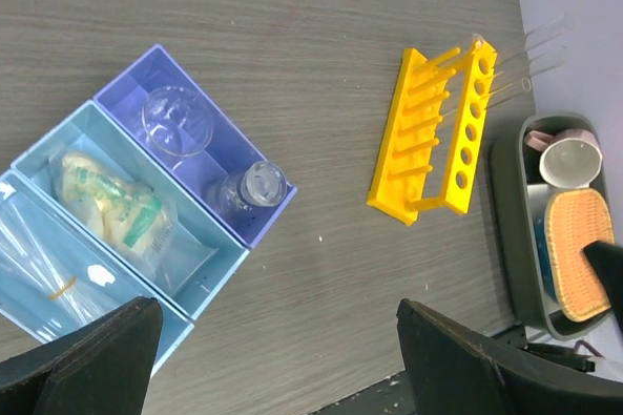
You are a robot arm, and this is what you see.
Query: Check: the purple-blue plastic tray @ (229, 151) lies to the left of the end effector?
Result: Yes
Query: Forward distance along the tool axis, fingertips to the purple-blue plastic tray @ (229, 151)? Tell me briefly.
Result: Around 0.238 metres to go.
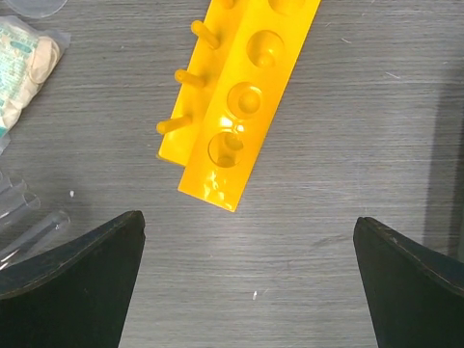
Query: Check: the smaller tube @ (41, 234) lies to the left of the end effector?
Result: Yes
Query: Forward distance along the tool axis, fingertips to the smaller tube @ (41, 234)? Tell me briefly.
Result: Around 0.095 metres to go.
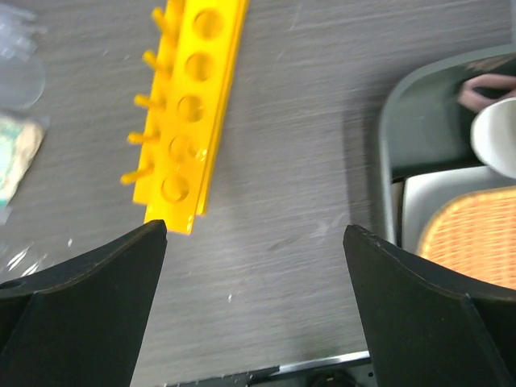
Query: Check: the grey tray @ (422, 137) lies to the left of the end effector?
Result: No
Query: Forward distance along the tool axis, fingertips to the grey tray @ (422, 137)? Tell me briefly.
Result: Around 0.189 metres to go.
